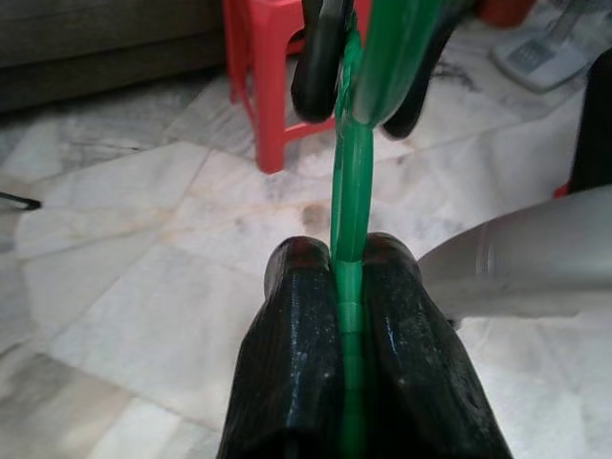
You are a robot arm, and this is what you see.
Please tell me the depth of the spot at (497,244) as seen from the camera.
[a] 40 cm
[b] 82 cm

a

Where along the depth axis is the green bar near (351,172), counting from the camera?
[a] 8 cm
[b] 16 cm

a

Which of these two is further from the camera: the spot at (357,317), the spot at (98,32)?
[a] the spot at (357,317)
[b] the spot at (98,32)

b

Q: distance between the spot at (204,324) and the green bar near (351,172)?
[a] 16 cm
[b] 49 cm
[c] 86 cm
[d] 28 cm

c

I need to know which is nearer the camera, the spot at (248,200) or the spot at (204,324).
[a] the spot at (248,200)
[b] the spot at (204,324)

b

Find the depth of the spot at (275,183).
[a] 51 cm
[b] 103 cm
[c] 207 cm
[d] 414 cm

b

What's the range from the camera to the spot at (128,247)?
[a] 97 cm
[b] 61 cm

a

